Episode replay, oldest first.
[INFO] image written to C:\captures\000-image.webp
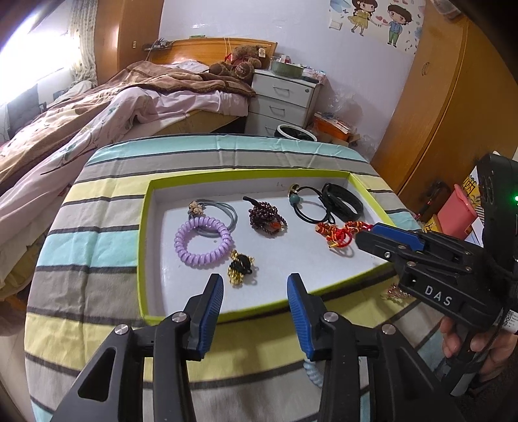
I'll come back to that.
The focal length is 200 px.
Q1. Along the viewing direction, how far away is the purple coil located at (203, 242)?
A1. 19 cm

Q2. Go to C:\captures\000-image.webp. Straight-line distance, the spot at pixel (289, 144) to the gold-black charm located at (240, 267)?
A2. 29 cm

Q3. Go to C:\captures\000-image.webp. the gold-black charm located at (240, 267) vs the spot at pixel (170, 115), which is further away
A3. the spot at pixel (170, 115)

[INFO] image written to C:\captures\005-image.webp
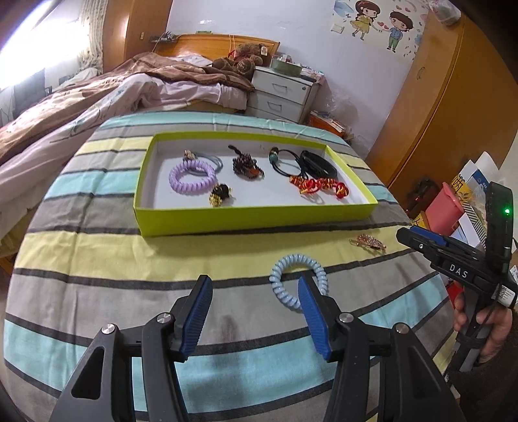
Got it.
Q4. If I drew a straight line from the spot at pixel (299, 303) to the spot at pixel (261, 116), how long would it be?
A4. 137 cm

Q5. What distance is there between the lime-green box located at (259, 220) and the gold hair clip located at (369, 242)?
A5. 15 cm

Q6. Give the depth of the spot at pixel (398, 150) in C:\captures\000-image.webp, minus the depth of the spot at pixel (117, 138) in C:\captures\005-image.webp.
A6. 65 cm

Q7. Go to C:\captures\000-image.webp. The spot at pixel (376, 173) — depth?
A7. 38 cm

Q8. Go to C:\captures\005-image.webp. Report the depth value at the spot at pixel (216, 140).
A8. 26 cm

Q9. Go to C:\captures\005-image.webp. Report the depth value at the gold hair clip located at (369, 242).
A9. 22 cm

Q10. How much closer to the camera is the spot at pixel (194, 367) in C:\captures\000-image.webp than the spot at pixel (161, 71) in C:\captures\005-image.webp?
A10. 63 cm

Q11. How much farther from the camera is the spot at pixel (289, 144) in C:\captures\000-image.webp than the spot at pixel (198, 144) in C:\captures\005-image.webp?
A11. 11 cm

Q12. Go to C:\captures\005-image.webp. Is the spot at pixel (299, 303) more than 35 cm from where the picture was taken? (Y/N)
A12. N

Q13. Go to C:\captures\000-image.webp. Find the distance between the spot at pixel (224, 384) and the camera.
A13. 11 cm

